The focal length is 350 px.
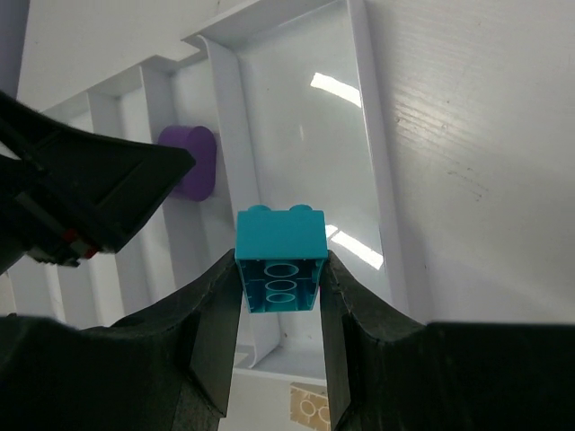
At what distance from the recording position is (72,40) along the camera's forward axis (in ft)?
1.313

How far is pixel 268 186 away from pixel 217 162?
5.4 centimetres

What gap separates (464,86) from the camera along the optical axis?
217 millimetres

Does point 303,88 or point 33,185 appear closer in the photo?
point 33,185

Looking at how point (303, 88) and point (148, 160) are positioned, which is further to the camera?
point (303, 88)

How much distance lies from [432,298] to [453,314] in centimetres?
1.6

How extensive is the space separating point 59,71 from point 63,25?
0.168ft

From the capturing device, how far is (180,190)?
0.287 meters

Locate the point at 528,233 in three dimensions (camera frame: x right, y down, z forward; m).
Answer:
(0.140, 0.012, 0.209)

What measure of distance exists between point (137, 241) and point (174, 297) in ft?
1.005

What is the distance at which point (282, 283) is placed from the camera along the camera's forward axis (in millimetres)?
156

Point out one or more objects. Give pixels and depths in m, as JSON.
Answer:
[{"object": "teal lego", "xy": [280, 259], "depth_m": 0.131}, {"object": "beige lego", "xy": [314, 409], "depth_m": 0.290}]

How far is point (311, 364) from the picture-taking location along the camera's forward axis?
272mm

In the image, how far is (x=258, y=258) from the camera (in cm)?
12.9

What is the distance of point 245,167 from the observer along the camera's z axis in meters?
0.286

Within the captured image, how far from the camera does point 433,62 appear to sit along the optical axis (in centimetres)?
22.4

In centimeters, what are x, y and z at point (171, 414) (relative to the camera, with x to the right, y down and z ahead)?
(-2.4, 4.0, 6.9)

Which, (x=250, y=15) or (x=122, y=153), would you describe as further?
(x=250, y=15)
